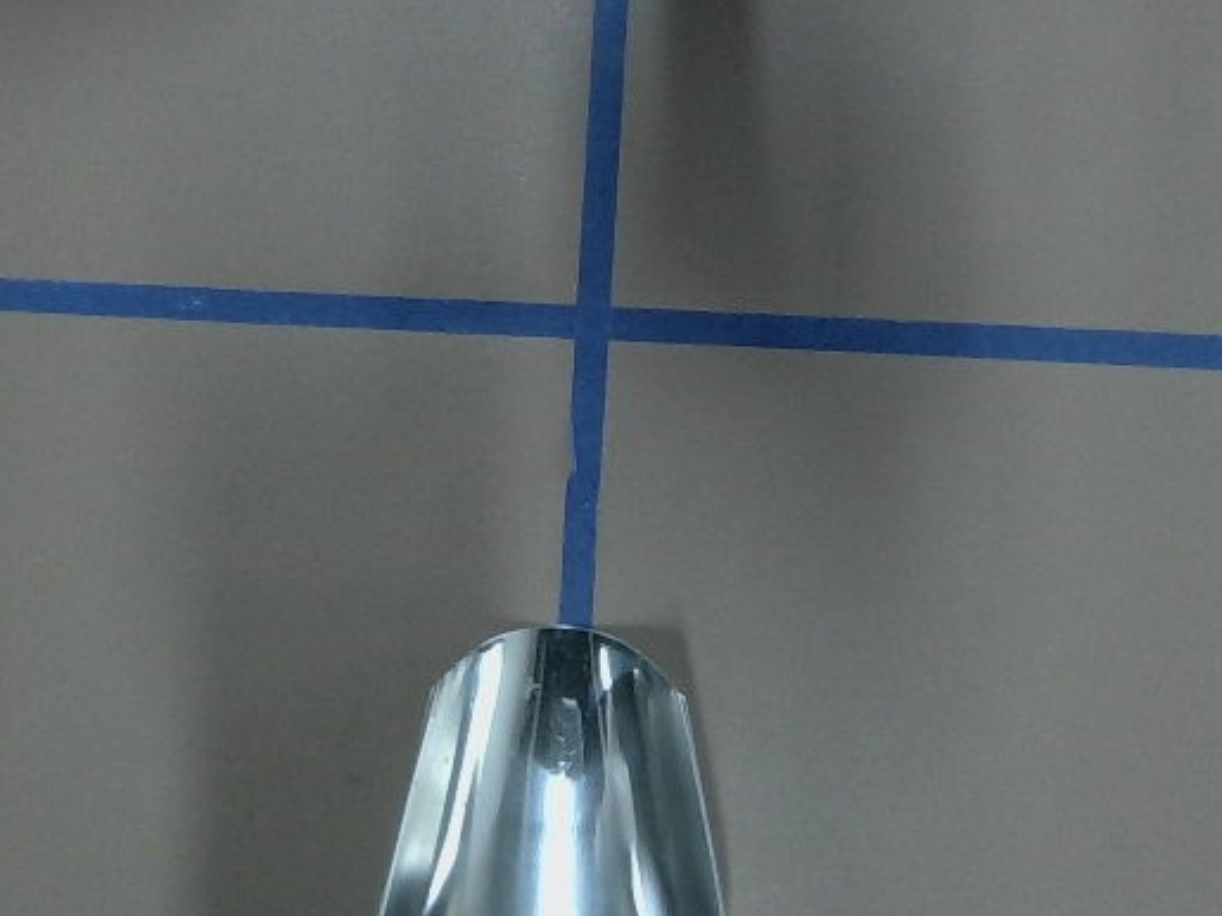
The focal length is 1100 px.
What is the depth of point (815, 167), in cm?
32.4
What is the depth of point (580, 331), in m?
0.327
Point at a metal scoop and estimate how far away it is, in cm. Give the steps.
Pixel: (532, 803)
Opposite edges: (406, 803), (703, 803)
Size in pixels = 703 - 406 = 297 px
True size ≈ 8.3 cm
Distance = focal length × true size / size in pixels = 1100 × 8.3 / 297 = 30.7 cm
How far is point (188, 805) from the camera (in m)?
0.329
